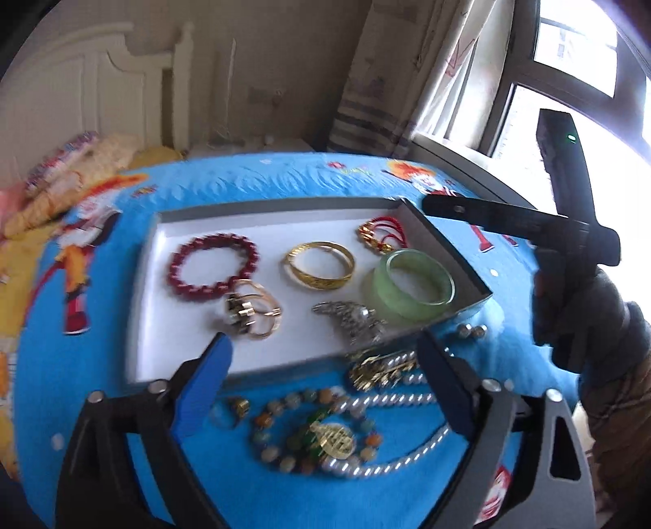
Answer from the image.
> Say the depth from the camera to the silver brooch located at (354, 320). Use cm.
17.6 cm
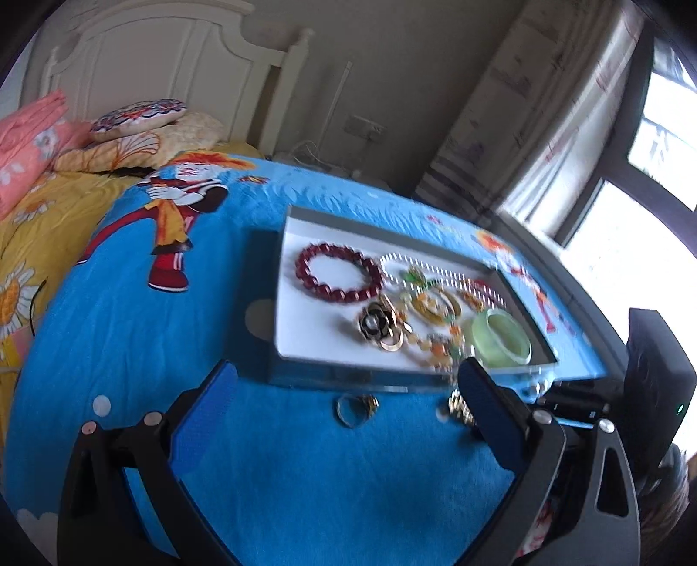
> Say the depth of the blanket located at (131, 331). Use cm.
12.4 cm
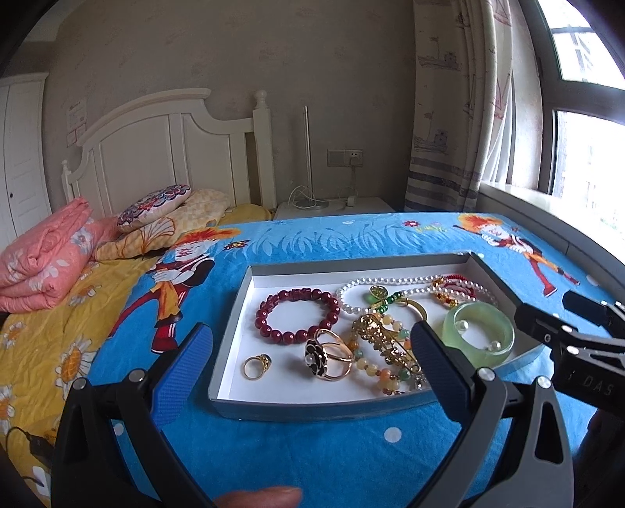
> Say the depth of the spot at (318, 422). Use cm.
13.8 cm
